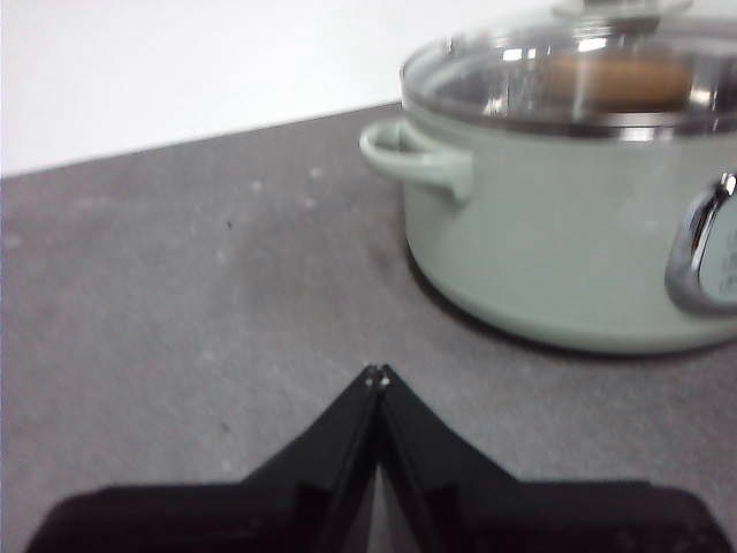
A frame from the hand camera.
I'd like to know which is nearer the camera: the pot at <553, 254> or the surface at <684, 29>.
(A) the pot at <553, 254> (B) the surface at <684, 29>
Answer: (A)
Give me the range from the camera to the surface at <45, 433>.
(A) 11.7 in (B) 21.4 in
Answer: (A)
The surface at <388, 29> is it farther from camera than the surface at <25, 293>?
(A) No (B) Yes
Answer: (B)
